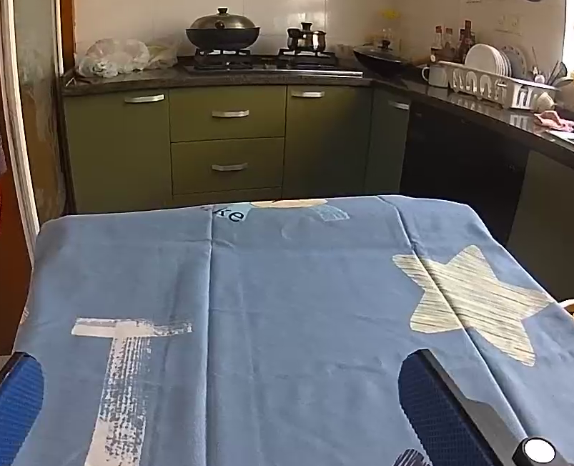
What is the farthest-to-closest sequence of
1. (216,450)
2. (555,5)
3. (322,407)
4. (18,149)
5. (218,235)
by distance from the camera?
(555,5)
(18,149)
(218,235)
(322,407)
(216,450)

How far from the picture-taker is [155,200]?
5.514 ft

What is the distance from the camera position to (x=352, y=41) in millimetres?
2186

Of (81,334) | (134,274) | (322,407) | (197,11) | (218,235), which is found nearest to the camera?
(322,407)

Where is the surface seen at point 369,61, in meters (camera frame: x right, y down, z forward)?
(0.396, -0.777, 1.893)

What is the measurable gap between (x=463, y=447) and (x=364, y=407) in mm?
265

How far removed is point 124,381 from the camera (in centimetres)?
33.0

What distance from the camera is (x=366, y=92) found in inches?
70.00

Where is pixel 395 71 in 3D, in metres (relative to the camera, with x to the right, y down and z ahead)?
(0.511, -0.725, 1.865)

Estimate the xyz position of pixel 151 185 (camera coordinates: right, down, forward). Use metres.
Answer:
(-0.522, -0.187, 1.651)

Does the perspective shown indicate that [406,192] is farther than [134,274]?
Yes

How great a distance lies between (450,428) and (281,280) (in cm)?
39.9

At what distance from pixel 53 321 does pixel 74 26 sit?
1.83 metres

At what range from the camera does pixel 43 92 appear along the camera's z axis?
3.921 feet

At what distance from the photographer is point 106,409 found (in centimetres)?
30.1

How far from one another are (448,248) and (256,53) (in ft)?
5.70

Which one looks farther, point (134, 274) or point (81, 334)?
point (134, 274)

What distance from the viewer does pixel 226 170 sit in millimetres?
1728

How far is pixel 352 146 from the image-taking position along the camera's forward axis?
1866mm

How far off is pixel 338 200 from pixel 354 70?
1378 millimetres

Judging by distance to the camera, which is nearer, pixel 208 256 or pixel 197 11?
pixel 208 256

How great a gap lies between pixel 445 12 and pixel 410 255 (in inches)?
70.71

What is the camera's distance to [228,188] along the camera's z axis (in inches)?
69.33
